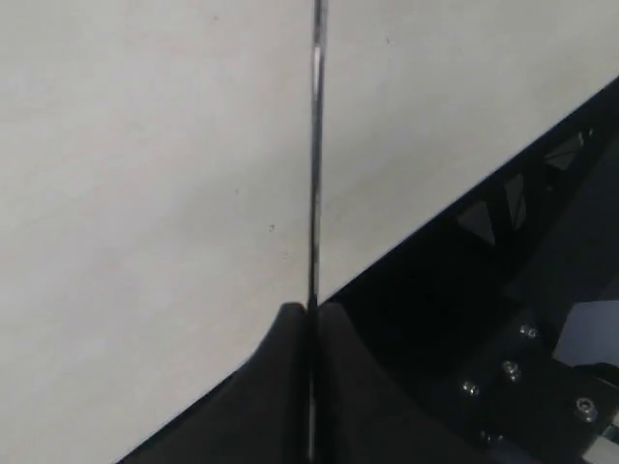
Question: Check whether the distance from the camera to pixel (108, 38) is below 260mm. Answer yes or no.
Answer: Yes.

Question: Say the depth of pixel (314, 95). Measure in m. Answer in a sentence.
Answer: Pixel (314, 95) has a depth from the camera of 0.214m.

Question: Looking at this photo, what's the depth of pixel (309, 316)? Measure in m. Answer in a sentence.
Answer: Pixel (309, 316) lies at roughly 0.107m from the camera.

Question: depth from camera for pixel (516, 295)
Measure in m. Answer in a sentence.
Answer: Seen from the camera, pixel (516, 295) lies at a depth of 0.429m.

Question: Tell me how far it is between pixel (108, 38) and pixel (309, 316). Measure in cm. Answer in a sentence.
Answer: From pixel (108, 38) to pixel (309, 316) it is 12.7cm.

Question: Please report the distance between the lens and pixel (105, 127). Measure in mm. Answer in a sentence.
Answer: The camera is separated from pixel (105, 127) by 173mm.

